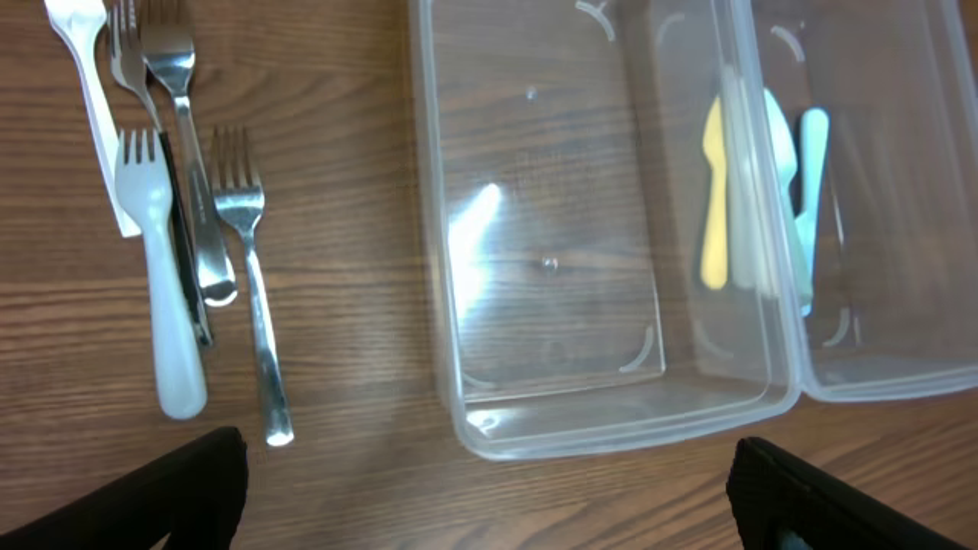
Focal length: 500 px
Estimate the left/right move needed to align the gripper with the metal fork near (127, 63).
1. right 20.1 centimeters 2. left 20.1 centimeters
2
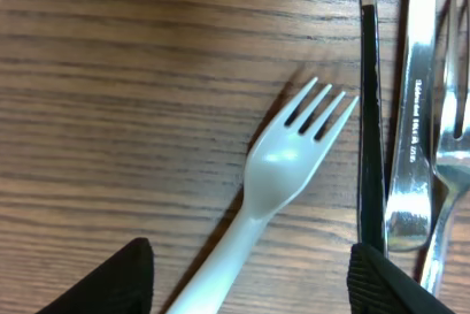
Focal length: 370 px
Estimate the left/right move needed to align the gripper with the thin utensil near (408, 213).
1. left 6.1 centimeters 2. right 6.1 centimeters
2
